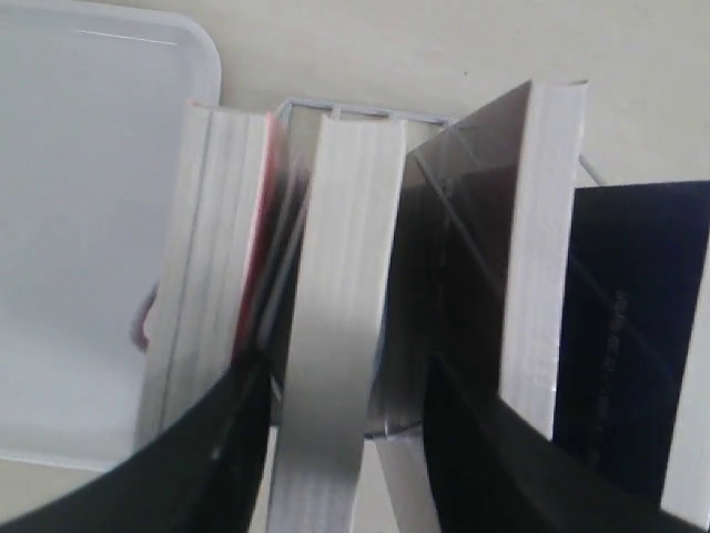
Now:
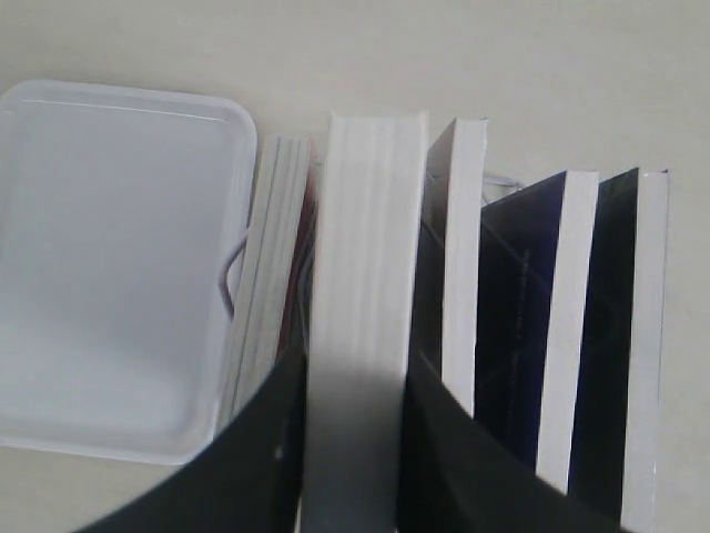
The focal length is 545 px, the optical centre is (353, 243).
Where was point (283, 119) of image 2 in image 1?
[256, 43]
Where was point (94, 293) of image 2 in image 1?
[23, 268]
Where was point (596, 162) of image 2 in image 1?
[659, 107]
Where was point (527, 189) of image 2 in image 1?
[622, 185]
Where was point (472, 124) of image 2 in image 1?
[559, 92]
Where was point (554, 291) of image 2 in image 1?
[684, 384]
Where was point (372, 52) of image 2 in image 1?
out of view
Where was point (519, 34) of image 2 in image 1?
out of view
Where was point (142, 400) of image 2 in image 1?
[90, 397]
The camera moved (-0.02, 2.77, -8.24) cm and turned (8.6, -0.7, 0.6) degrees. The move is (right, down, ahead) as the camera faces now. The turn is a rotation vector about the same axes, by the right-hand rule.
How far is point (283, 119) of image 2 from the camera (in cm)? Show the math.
Same point in image 1: (256, 43)
Lens distortion: small
Corrected for the turn = (256, 43) rotated by (-8.6, 0.7, -0.6) degrees = (265, 133)
Disparity in x = 265 - 283 = -18 px
Pixels from centre = 265 - 353 = -88 px
Depth = (focal length × move right - pixels from centre × move ahead) / disparity = (545 × (-0.02) - (-88) × (-8.24)) / (-18) = (-10.9 - 725.12) / (-18) = -736.02 / (-18) = 40.9 cm
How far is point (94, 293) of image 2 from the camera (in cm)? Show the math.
Same point in image 1: (23, 268)
Lens distortion: small
Corrected for the turn = (23, 268) rotated by (-8.6, 0.7, -0.6) degrees = (27, 354)
Disparity in x = 27 - 94 = -67 px
Pixels from centre = 27 - 353 = -326 px
Depth = (focal length × move right - pixels from centre × move ahead) / disparity = (545 × (-0.02) - (-326) × (-8.24)) / (-67) = (-10.9 - 2686.24) / (-67) = -2697.14 / (-67) = 40.3 cm
